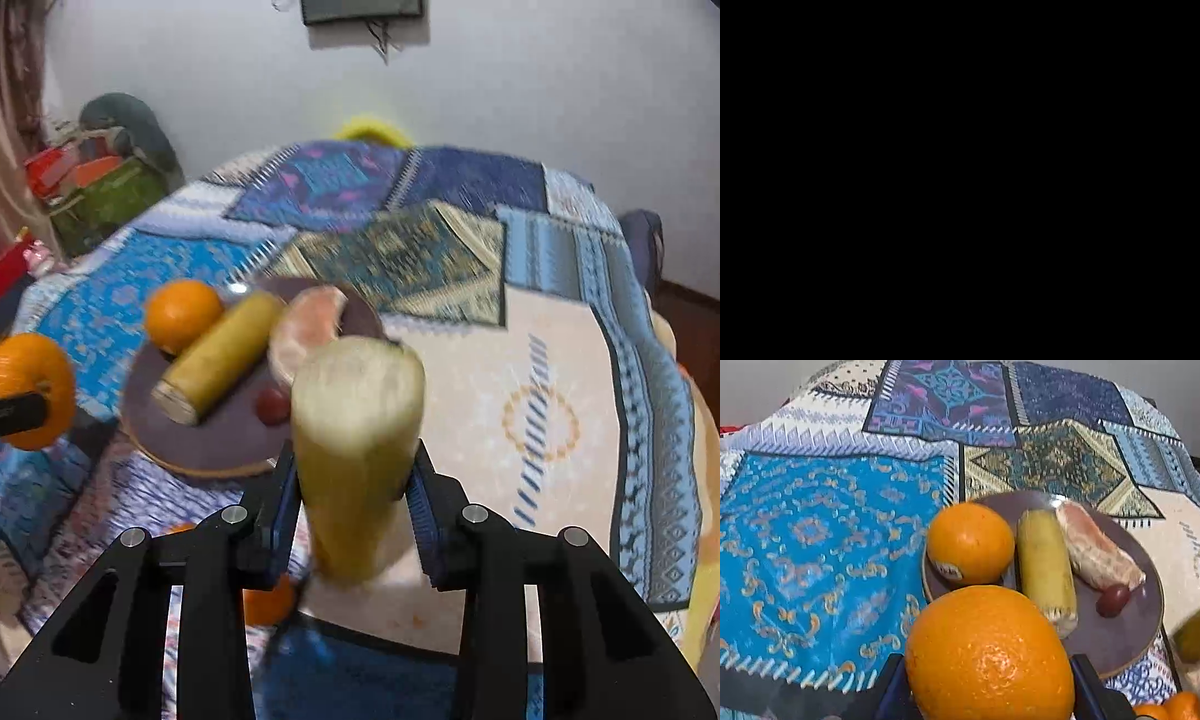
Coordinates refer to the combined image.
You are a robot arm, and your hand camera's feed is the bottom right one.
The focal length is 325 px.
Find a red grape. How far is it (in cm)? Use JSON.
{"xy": [1113, 600], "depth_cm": 22.8}
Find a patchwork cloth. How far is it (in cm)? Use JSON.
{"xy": [803, 533], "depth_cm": 22.9}
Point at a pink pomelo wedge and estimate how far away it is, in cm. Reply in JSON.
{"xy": [1097, 554], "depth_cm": 24.5}
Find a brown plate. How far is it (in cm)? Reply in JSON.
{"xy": [1139, 628], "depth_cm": 22.2}
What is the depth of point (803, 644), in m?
0.190
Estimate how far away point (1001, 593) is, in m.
0.107
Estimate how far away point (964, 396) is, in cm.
42.8
